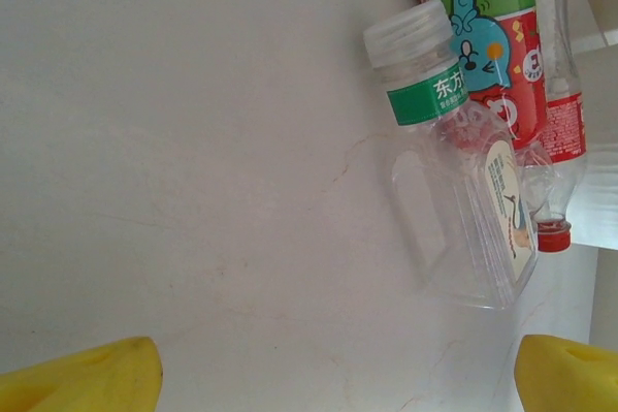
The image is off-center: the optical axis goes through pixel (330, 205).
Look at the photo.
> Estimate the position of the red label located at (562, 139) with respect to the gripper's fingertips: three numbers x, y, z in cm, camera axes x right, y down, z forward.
(16.6, -8.2, 19.6)
